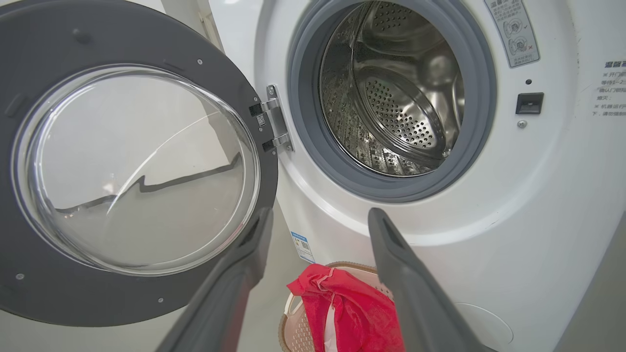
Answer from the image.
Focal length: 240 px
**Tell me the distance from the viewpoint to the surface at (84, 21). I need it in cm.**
26.6 cm

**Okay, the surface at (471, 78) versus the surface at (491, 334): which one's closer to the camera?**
The surface at (471, 78)

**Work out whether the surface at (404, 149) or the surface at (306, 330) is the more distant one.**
The surface at (404, 149)

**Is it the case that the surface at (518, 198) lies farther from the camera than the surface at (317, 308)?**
Nope

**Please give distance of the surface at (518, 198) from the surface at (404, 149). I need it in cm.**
40.2 cm

